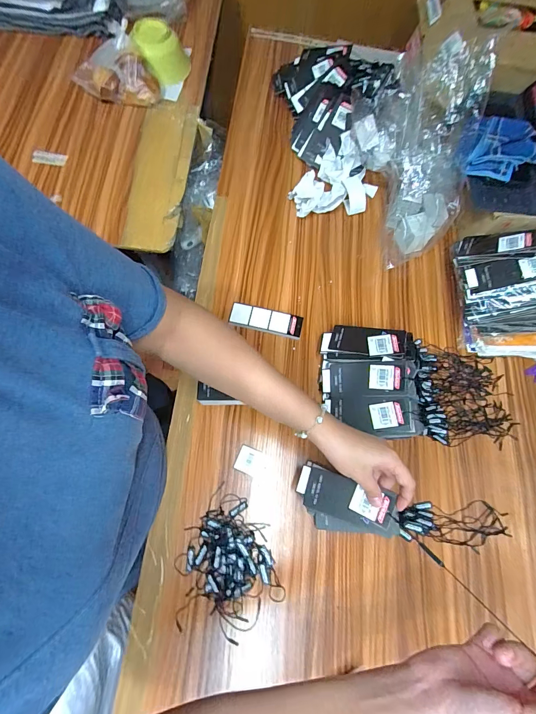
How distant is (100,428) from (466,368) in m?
0.557

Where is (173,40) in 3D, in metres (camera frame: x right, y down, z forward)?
(-0.197, -0.662, 0.688)

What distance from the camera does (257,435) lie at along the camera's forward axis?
1.629ft

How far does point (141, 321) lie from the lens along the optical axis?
288 mm

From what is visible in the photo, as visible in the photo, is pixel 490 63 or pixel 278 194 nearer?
pixel 490 63

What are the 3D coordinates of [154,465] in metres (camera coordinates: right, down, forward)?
(-0.131, 0.126, 0.381)

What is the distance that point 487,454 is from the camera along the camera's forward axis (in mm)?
509

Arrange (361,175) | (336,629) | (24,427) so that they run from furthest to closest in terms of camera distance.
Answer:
(361,175), (336,629), (24,427)

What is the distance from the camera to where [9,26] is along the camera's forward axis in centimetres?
73.5

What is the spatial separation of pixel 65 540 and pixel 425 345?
21.56 inches

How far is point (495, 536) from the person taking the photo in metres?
0.471

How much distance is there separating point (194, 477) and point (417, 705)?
0.330 meters

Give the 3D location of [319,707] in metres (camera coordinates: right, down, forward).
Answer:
(0.039, 0.262, 0.245)

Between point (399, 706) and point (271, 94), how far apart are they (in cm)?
98.5

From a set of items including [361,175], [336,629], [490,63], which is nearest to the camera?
[336,629]

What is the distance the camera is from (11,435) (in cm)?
16.9

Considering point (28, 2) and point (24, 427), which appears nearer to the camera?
point (24, 427)

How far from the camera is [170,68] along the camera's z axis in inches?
27.51

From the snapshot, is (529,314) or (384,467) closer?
(384,467)

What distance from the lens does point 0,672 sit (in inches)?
6.25

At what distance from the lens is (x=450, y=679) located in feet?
0.794

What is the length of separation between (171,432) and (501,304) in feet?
1.776

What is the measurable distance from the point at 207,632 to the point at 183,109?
93.4 cm
